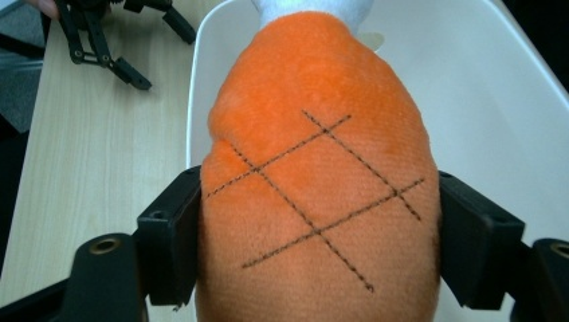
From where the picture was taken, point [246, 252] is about 7 cm away.
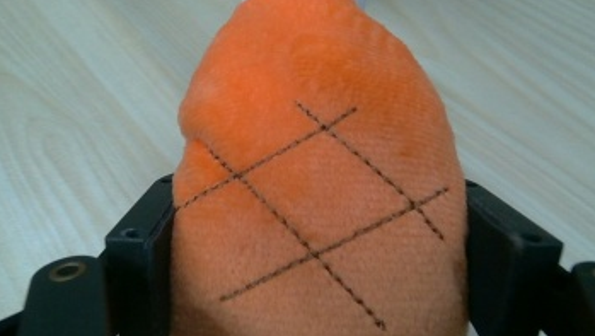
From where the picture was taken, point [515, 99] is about 18 cm away.
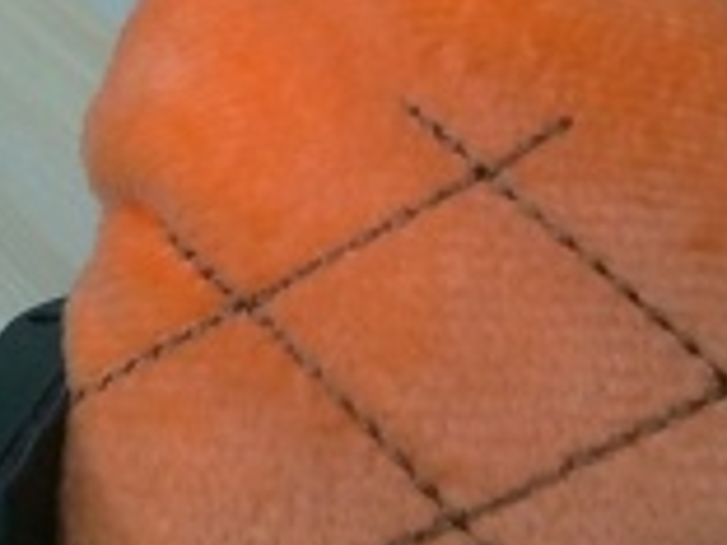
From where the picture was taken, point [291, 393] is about 7 cm away.
